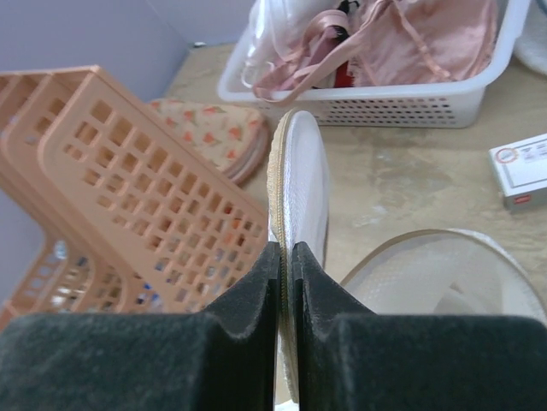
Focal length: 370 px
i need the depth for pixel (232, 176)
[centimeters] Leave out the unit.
52.8
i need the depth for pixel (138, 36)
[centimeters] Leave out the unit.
79.3
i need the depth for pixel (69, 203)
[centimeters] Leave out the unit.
28.3
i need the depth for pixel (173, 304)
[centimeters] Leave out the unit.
37.4
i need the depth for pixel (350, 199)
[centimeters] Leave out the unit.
43.8
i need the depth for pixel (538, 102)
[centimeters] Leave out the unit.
37.3
